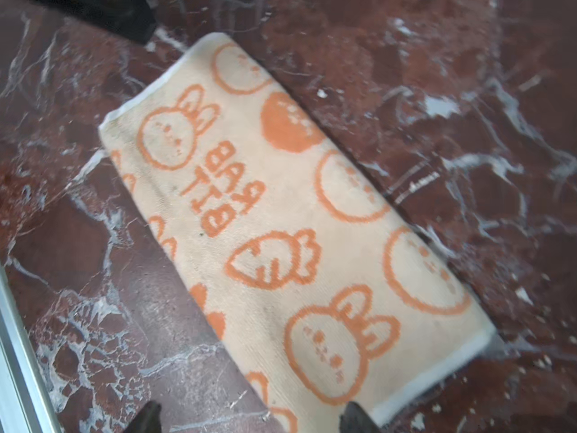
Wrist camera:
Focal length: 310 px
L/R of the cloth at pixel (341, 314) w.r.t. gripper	right
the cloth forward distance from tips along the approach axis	8.2 cm
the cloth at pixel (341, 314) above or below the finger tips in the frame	above
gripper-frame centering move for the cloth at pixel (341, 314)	right 5.8 cm, then down 3.1 cm
